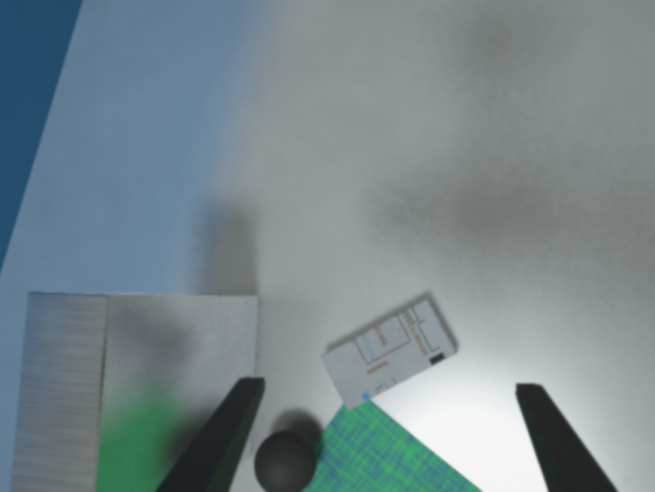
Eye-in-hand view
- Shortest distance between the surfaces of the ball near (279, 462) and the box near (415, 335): 3 cm
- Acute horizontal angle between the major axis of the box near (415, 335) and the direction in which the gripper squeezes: 29°
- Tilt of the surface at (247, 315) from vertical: 0°
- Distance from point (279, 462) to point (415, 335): 10 cm
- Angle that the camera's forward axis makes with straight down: 18°
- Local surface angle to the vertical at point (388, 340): 90°
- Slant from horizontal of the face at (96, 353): 2°
